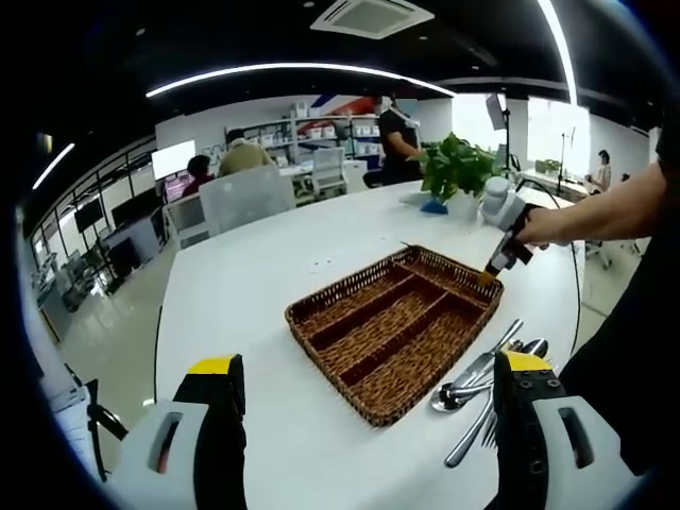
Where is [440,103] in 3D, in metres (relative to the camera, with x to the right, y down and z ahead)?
(2.050, -4.105, 4.547)

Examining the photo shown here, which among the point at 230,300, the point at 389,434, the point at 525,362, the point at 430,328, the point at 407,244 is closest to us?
the point at 525,362

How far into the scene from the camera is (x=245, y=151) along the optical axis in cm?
183.6

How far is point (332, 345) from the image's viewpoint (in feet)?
1.160

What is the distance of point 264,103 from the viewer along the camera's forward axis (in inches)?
150.57

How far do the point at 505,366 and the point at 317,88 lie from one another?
5.686 metres

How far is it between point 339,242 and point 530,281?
1.861 feet

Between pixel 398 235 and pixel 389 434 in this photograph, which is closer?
pixel 389 434

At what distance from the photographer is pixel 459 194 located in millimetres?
768

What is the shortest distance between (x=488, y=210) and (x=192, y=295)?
718 millimetres

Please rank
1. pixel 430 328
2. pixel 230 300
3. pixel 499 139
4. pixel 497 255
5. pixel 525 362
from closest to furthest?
1. pixel 525 362
2. pixel 497 255
3. pixel 430 328
4. pixel 230 300
5. pixel 499 139

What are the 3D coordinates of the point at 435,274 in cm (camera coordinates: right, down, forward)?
(17.1, 3.2, 50.7)

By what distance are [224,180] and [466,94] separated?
5623 mm

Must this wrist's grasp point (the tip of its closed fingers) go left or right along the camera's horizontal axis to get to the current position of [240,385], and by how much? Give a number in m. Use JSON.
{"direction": "left", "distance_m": 0.057}

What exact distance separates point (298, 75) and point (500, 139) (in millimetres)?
4546

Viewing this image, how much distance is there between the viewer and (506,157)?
5.509 ft

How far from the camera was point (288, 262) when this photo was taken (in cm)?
61.2

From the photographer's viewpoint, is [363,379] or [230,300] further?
[230,300]

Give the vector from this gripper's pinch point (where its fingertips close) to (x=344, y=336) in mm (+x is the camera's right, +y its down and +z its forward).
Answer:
(-26, 78, 245)

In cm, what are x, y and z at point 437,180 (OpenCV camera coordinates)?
(27.3, -29.3, 74.5)

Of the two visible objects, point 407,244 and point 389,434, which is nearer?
point 389,434

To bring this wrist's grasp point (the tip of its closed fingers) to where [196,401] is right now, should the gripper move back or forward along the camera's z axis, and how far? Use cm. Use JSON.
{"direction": "back", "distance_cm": 7.0}

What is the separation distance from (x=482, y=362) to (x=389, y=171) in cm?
147.6

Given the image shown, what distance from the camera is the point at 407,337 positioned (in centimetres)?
34.2

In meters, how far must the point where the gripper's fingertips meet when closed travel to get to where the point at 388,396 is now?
0.200

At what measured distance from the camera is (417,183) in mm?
1446

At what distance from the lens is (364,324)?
0.390 metres
